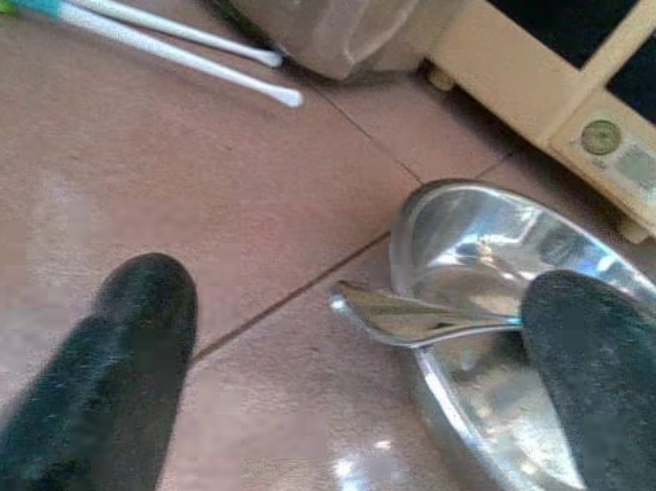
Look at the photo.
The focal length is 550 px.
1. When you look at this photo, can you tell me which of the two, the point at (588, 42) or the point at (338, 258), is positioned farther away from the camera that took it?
The point at (588, 42)
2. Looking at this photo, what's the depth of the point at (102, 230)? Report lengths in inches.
6.1 in
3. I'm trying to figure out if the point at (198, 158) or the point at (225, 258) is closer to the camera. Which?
The point at (225, 258)
